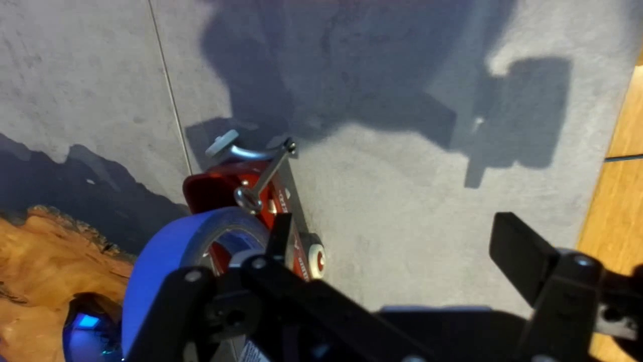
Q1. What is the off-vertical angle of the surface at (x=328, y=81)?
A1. 90°

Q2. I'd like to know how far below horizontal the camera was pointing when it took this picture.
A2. 59°

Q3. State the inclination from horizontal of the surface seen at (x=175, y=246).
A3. 79°

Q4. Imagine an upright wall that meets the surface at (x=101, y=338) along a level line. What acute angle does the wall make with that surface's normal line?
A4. 38°

